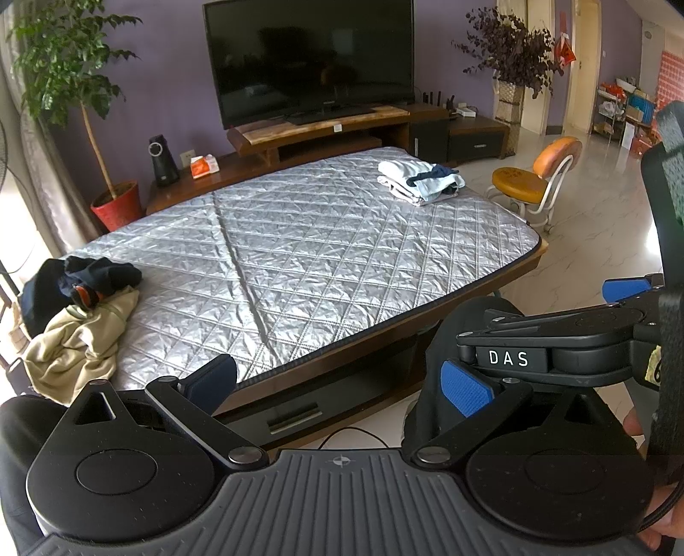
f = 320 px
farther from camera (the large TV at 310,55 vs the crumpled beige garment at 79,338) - The large TV.
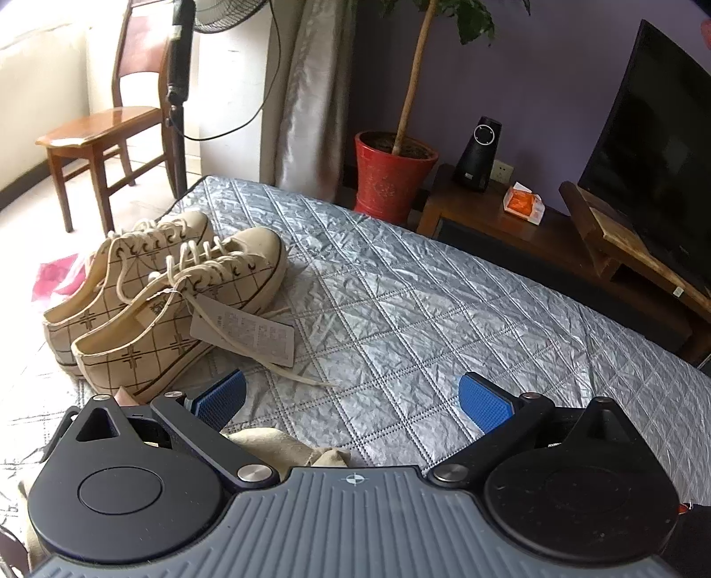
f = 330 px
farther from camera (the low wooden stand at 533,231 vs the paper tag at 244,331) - The low wooden stand.
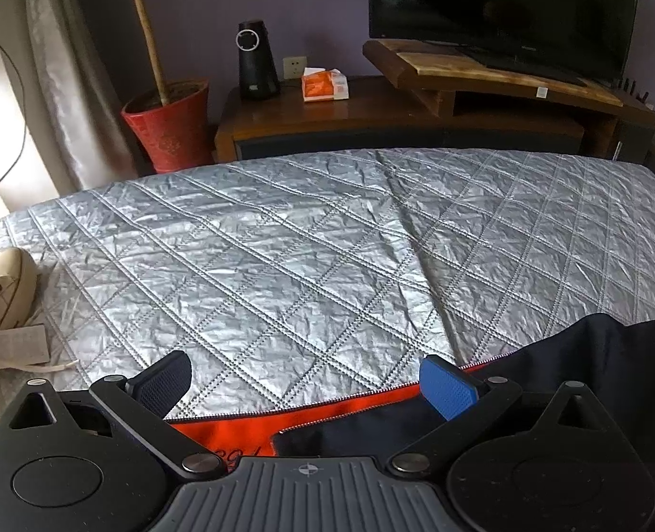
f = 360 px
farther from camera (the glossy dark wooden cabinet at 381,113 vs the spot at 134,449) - The glossy dark wooden cabinet at 381,113.
